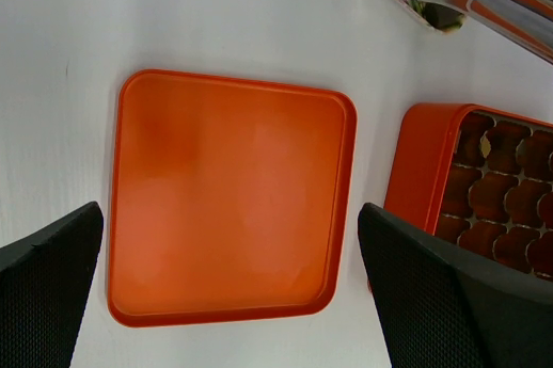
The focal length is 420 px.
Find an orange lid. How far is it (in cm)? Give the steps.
Pixel: (234, 166)
Edges: (221, 320), (240, 80)
Apparent size = √((240 − 221)² + (320 − 80)²) = 241 px
Actual size ≈ 18.7 cm
Depth = focal length × actual size / apparent size = 420 × 18.7 / 241 = 32.6 cm
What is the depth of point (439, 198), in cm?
31.9
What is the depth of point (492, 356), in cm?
7.3
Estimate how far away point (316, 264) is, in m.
0.355
